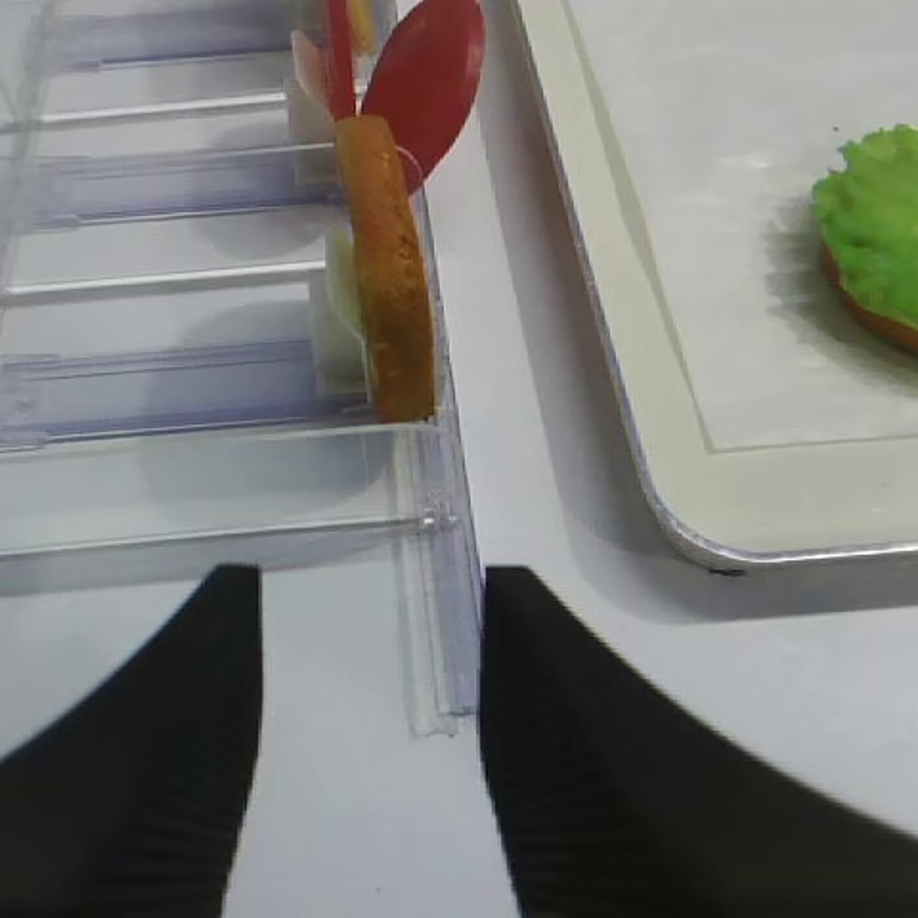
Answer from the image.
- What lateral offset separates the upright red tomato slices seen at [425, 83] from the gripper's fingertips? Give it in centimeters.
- Right by 2 centimeters
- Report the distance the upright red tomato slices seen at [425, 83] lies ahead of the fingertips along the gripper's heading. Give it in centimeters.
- 28 centimeters
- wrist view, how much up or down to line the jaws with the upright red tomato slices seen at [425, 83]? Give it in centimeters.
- Up by 6 centimeters
